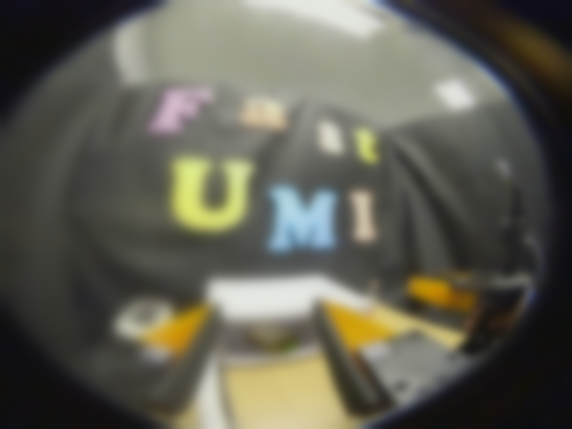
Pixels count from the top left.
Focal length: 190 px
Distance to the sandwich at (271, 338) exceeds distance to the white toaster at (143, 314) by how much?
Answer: 12.4cm
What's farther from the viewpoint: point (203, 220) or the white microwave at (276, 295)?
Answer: Point (203, 220)
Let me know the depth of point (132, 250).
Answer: 55.0cm
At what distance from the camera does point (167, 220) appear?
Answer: 62.5cm
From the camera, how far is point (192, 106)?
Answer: 71.6cm
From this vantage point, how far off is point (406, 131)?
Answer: 112.4cm
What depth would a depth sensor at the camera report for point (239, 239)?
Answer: 75.1cm
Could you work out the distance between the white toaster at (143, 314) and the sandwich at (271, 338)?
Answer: 41.1cm
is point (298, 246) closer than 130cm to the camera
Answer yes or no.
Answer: Yes
